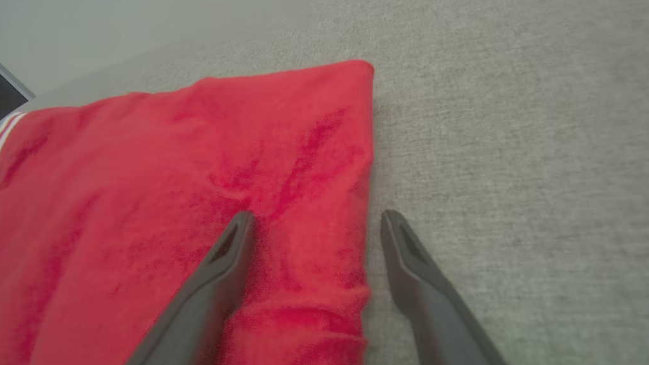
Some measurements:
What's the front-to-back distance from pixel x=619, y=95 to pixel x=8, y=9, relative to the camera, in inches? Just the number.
22.1
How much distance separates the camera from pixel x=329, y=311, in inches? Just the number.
3.1
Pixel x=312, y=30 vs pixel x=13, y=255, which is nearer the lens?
pixel x=13, y=255
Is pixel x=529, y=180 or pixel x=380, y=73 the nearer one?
pixel x=529, y=180
